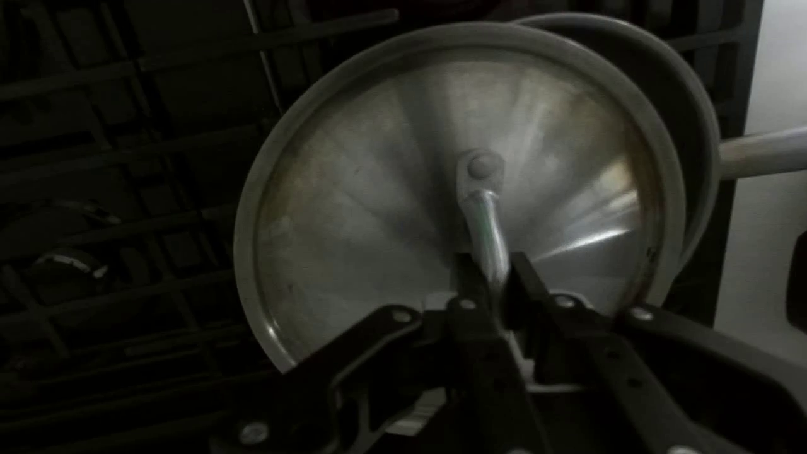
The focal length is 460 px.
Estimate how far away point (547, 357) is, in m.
0.125
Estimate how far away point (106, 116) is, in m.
0.313
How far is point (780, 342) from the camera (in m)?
0.451
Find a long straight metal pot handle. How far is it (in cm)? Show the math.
Position in the image: (766, 152)
Opposite edges: (761, 134), (766, 174)
Apparent size = sqrt((766 - 761)**2 + (174 - 134)**2) = 40 px
True size ~ 2.2 cm
Depth = focal length * true size / apparent size = 460 * 2.2 / 40 = 25.3 cm
